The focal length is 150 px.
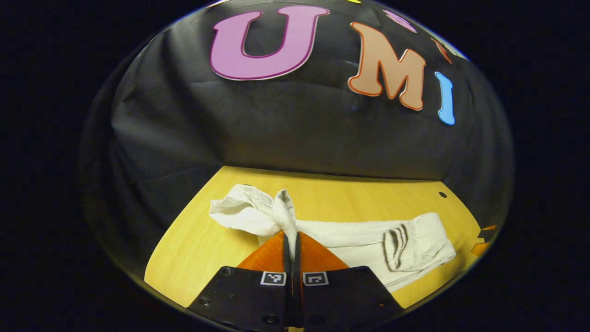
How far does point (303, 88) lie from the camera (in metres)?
0.335

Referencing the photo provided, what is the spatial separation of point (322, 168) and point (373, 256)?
36.7cm

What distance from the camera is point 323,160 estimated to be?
49.5 centimetres

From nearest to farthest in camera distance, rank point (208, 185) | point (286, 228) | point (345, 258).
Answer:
point (286, 228), point (345, 258), point (208, 185)

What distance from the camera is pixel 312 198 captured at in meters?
0.425

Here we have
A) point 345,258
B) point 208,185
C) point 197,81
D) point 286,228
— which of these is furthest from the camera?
point 208,185

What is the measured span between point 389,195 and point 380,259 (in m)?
0.304

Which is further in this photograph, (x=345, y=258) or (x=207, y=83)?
(x=207, y=83)

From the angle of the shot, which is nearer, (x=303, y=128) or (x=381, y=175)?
(x=303, y=128)

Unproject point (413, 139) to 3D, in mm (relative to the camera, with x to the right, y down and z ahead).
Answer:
(454, -127, 417)

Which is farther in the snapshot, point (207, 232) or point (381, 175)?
point (381, 175)

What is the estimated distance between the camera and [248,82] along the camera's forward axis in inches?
12.38

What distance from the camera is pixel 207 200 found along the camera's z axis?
366 mm

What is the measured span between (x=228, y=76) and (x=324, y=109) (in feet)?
0.955

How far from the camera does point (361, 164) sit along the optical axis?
1.635 feet

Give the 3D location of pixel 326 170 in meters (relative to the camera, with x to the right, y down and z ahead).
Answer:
(0.116, 0.008, 0.525)

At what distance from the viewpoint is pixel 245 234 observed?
0.277 metres

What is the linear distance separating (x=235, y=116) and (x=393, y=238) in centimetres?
55.3

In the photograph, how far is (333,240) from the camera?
261 millimetres

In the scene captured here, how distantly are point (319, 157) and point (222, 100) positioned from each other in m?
0.367

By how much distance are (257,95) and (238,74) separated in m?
0.090

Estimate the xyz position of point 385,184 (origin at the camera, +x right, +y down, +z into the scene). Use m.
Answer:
(0.367, 0.071, 0.512)

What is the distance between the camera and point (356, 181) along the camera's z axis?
524 mm
